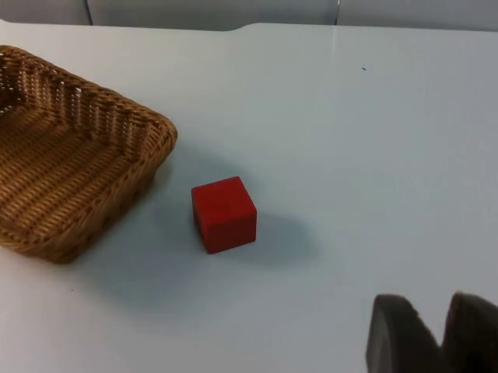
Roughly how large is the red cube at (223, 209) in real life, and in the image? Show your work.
Actual size ≈ 6.5 cm
Edge pixels: (215, 182), (235, 246)
Size in the image = √((235 - 215)² + (246 - 182)²) = 67 px
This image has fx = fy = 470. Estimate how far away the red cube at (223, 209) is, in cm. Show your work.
Distance = focal length × actual size / size in the image = 470 × 6.5 / 67 = 45.6 cm
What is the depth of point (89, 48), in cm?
71.1
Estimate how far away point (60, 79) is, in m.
0.541
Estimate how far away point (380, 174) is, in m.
0.536
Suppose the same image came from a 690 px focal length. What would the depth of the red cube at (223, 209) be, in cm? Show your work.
Distance = focal length × actual size / size in the image = 690 × 6.5 / 67 = 66.9 cm
